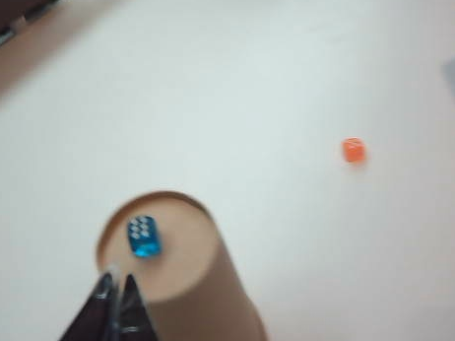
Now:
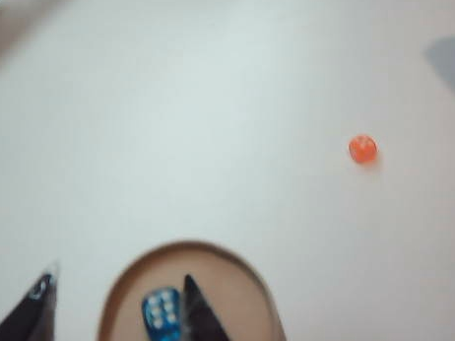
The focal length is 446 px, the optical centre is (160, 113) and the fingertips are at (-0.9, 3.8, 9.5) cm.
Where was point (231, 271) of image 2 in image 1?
[195, 214]
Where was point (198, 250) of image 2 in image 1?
[176, 199]
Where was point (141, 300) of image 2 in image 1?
[127, 221]
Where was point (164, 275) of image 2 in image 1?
[149, 211]
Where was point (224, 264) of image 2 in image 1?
[191, 209]
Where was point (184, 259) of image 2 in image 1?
[165, 203]
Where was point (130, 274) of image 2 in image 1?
[127, 208]
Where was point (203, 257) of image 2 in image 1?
[179, 204]
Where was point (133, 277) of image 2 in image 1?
[128, 210]
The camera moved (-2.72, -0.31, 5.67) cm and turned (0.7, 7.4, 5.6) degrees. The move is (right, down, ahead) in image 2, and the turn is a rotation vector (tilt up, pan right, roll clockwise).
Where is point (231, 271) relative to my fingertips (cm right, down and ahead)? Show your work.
Same point in image 1: (195, 214)
Lens distortion: small
With the camera's turn undone = (195, 214) rotated by (-0.7, -7.4, -5.6) degrees = (147, 218)
Parallax in x = 147 − 231 = -84 px
Pixels from centre = 147 − 160 = -13 px
Depth = (focal length × move right − pixels from centre × move ahead) / parallax = (446 × (-2.72) − (-13) × 5.67) / (-84) = (-1213.12 − (-73.71)) / (-84) = -1139.41 / (-84) = 13.6 cm
Right of the camera = (x − centre x) × depth / focal length = (231 − 160) × 13.6 / 446 = 2.2 cm
Down from the camera = (y − centre y) × depth / focal length = (271 − 113) × 13.6 / 446 = 4.8 cm
Offset = (right, down, depth) − fingertips = (2.2, 4.8, 13.6) − (-0.9, 3.8, 9.5) = (3.1, 1.0, 4.1) cm
Would the fingertips close on that exact spot? no
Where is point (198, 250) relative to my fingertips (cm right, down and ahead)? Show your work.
Same point in image 1: (176, 199)
Lens distortion: small
With the camera's turn undone = (176, 199) rotated by (-0.7, -7.4, -5.6) degrees = (127, 206)
Parallax in x = 127 − 198 = -71 px
Pixels from centre = 127 − 160 = -33 px
Depth = (focal length × move right − pixels from centre × move ahead) / parallax = (446 × (-2.72) − (-33) × 5.67) / (-71) = (-1213.12 − (-187.11)) / (-71) = -1026.01 / (-71) = 14.5 cm
Right of the camera = (x − centre x) × depth / focal length = (198 − 160) × 14.5 / 446 = 1.2 cm
Down from the camera = (y − centre y) × depth / focal length = (250 − 113) × 14.5 / 446 = 4.5 cm
Offset = (right, down, depth) − fingertips = (1.2, 4.5, 14.5) − (-0.9, 3.8, 9.5) = (2.1, 0.7, 5.0) cm
Would the fingertips close on that exact spot? no
